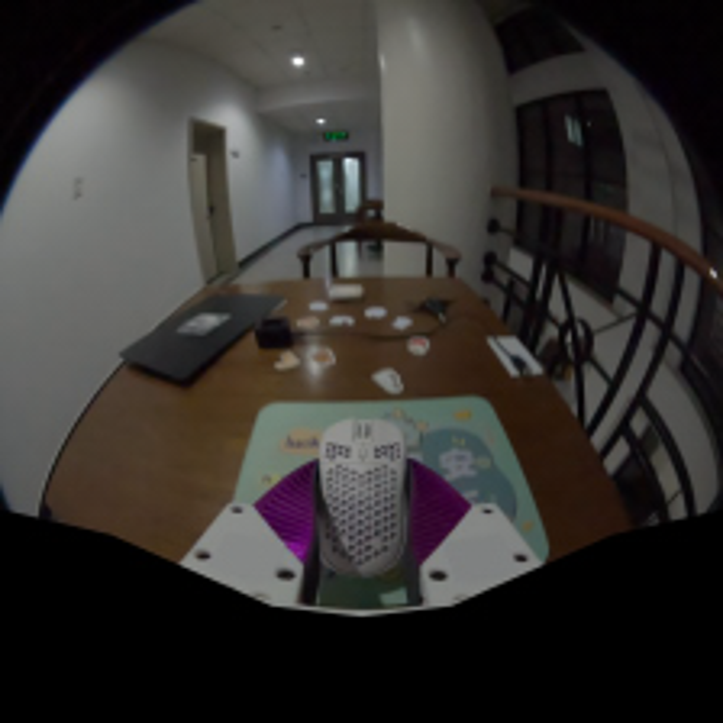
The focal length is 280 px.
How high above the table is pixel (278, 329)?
2.9cm.
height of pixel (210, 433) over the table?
0.0cm.
